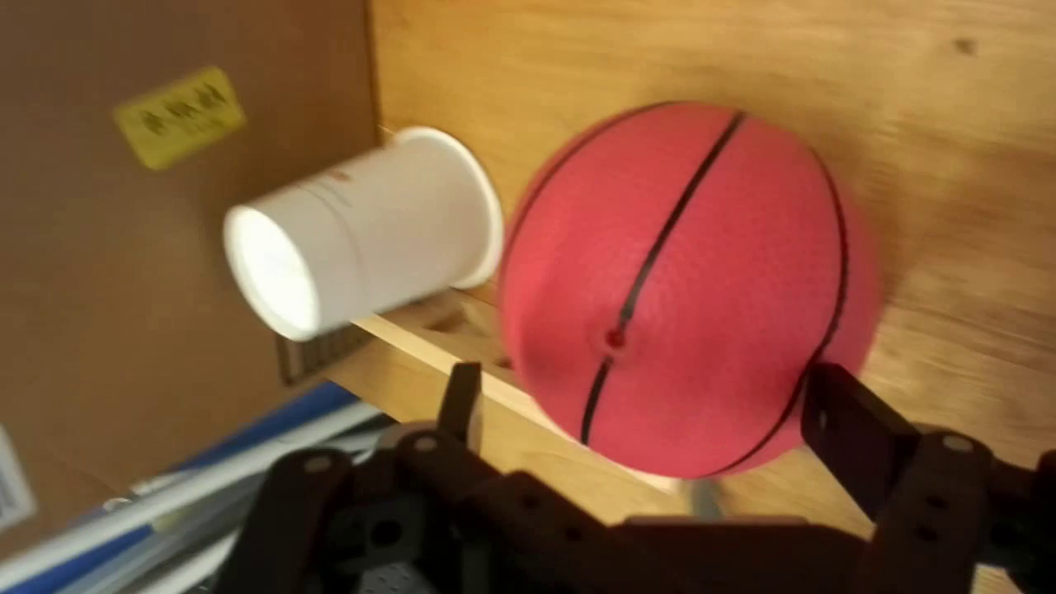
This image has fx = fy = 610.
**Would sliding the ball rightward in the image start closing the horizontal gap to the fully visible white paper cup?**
no

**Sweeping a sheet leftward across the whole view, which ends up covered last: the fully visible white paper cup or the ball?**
the fully visible white paper cup

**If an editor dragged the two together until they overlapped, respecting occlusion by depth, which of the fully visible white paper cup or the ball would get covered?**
the fully visible white paper cup

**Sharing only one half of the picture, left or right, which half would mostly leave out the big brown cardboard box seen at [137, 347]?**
right

